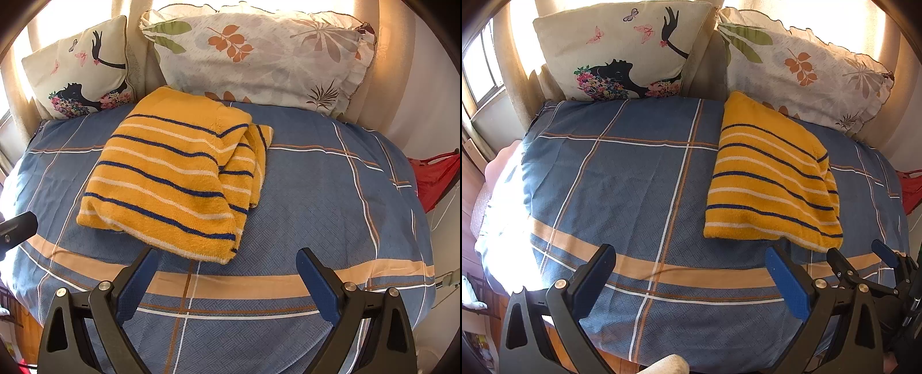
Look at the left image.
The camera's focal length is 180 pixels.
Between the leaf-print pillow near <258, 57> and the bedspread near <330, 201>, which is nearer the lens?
The bedspread

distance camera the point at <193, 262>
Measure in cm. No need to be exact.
17 centimeters

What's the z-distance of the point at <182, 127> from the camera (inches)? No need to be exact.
8 inches

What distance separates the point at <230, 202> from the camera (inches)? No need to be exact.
7 inches

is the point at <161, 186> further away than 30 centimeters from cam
No

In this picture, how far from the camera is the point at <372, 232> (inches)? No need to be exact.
7 inches

